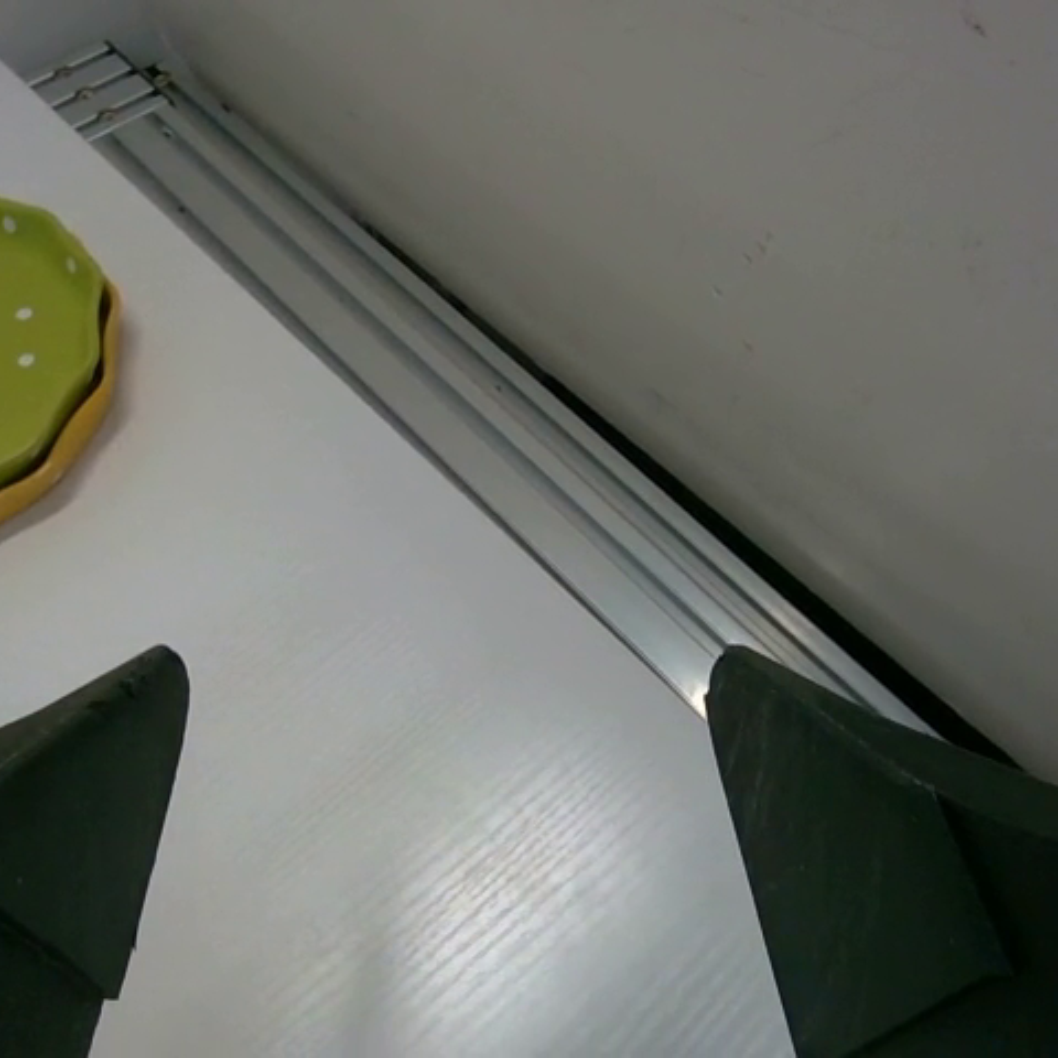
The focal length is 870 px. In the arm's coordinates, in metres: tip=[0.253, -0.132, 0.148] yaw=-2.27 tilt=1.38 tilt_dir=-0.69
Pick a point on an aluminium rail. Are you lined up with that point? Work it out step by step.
Aluminium rail: pixel (468, 408)
Spot straight below the gripper: (478, 851)
Gap right in the picture ~ 0.000 m
Gap up in the picture ~ 0.192 m
Picture right, in the arm's axes = (cos(yaw), sin(yaw)) = (cos(-2.27), sin(-2.27)) = (-0.644, -0.765)
Picture up, in the arm's axes = (-sin(yaw), cos(yaw)) = (0.765, -0.644)
Move = gap right * picture right + gap up * picture up = 0.000 * (-0.644, -0.765) + 0.192 * (0.765, -0.644) = (0.147, -0.124) m
New position = tip + move = (0.253, -0.132) + (0.147, -0.124) = (0.400, -0.256) m
Distance to move = sqrt(0.147**2 + (-0.124)**2) = 0.192 m
Lined up (within 0.02 m)? 0.192 >= 0.02, so no
